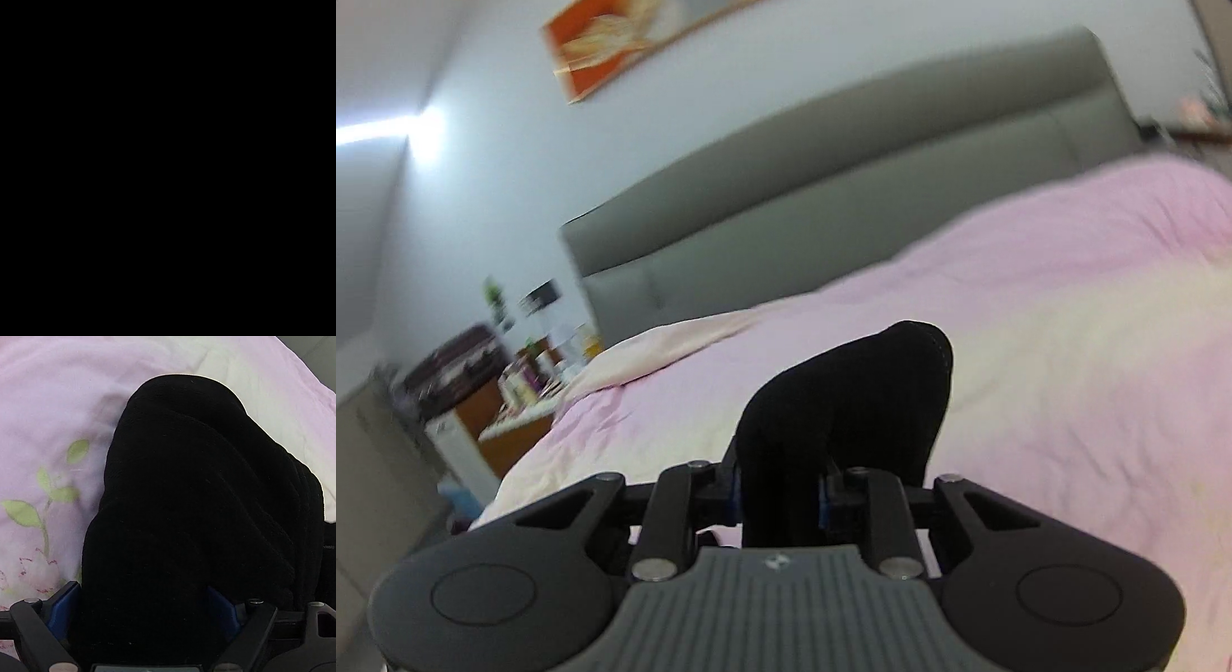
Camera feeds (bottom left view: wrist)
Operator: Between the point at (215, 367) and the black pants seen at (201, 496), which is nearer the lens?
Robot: the black pants seen at (201, 496)
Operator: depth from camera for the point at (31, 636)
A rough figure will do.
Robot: 7 centimeters.
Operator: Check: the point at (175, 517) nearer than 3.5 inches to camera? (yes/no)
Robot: no
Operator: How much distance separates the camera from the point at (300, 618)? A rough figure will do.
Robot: Roughly 9 centimeters from the viewpoint.
